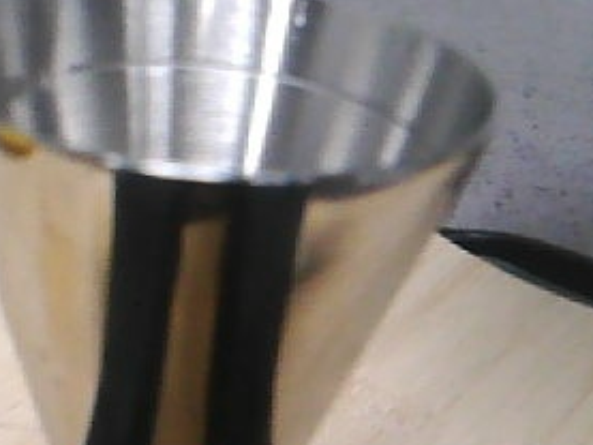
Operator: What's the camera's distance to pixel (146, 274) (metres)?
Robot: 0.072 m.
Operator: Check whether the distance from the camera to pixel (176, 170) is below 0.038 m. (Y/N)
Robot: N.
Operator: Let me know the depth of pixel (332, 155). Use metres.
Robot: 0.109 m.
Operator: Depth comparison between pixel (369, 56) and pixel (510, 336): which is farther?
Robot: Pixel (510, 336).
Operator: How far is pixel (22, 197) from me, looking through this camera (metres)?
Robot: 0.072 m.
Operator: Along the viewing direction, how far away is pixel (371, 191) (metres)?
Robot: 0.071 m.
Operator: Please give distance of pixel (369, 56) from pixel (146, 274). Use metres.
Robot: 0.045 m.
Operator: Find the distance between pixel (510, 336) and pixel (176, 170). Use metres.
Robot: 0.193 m.
